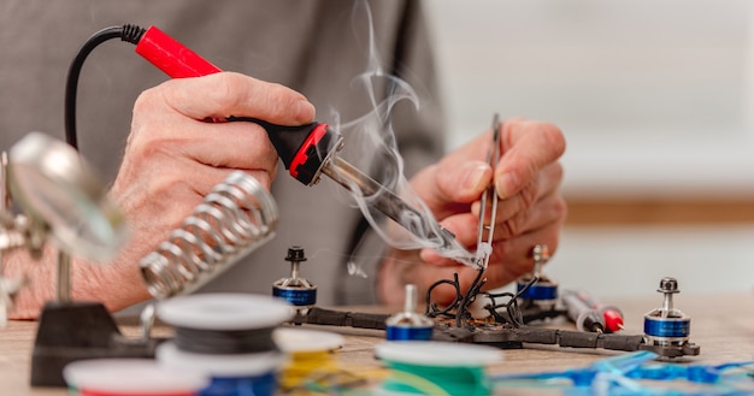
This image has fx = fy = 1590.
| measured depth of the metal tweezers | 101.2 cm |
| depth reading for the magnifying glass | 62.2 cm |
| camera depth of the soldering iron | 87.2 cm |
